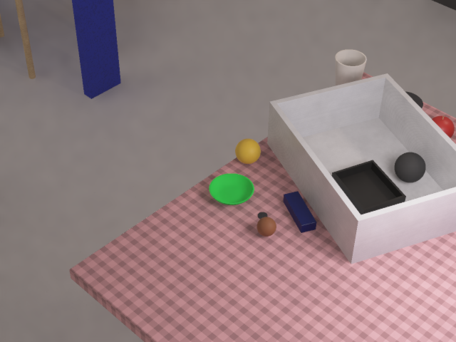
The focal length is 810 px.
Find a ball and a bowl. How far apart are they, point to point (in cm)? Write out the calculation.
Ball: at (410, 167), depth ~ 172.6 cm
Bowl: at (231, 189), depth ~ 174.7 cm
Offset in the image plane ~ 38.2 cm
Depth offset = 174.7 - 172.6 = 2.1 cm
Total distance = sqrt(offset in the image plane**2 + depth offset**2) = sqrt(38.2**2 + 2.1**2) = 38.3 cm
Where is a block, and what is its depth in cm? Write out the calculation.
Position in the image: (299, 211)
Edge pixels: (291, 216), (307, 207)
Size in the image = sqrt((307 - 291)**2 + (216 - 207)**2) = 18 px
Actual size ~ 3.8 cm
Distance from the camera = focal length * actual size / size in the image = 810 * 3.8 / 18 = 171.0 cm
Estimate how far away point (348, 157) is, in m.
1.83
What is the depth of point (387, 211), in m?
1.53
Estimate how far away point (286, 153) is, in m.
1.77
